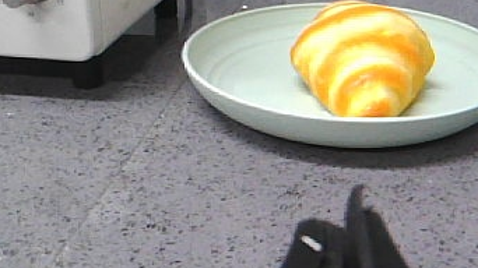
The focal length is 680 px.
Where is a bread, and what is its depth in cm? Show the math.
Location: (362, 56)
Endpoints: (321, 101), (407, 15)
Size in the image = sqrt((407 - 321)^2 + (101 - 15)^2) = 122 px
True size: about 7.1 cm
Distance = focal length * true size / size in the image = 680 * 7.1 / 122 = 39.6 cm
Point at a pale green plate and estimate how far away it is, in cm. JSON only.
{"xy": [238, 66], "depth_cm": 42.7}
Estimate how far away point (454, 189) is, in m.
0.314
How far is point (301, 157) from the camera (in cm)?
33.7
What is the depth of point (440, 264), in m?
0.262
